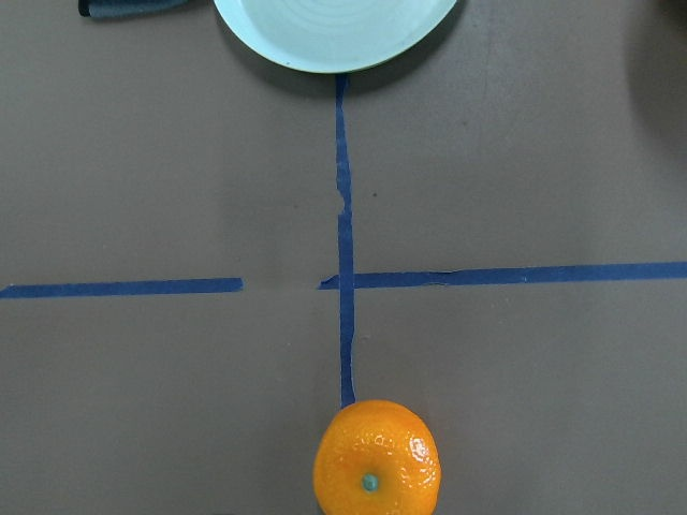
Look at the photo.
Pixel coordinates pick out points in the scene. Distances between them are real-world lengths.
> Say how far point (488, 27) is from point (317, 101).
12.5 cm.
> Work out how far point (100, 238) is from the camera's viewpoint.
36.5 cm.
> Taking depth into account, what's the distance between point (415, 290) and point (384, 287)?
2.1 cm.
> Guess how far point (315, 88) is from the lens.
34.7 cm.
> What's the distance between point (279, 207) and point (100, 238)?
13.8 cm.
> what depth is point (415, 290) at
32.6 cm.
